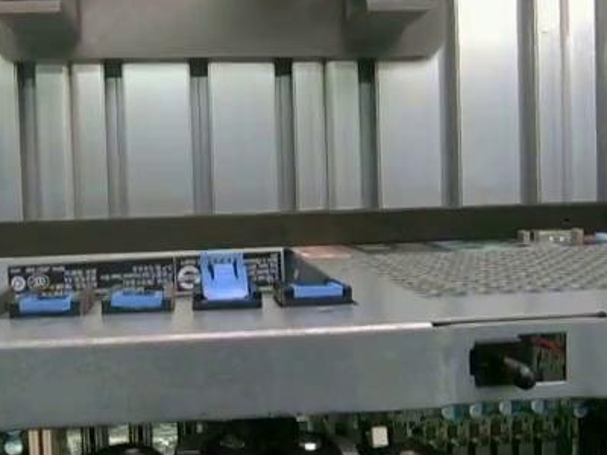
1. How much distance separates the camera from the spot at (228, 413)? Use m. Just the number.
0.112
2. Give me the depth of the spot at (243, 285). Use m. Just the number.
0.143
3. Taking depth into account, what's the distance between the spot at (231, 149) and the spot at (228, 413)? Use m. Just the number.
0.181
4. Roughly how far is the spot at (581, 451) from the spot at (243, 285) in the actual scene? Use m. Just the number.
0.225
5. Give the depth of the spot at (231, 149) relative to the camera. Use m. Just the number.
0.277
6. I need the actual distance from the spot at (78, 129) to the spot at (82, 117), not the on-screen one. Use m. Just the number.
0.006
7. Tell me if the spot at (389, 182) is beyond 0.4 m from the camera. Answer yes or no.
No.
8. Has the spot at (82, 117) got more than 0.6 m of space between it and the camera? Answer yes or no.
No.
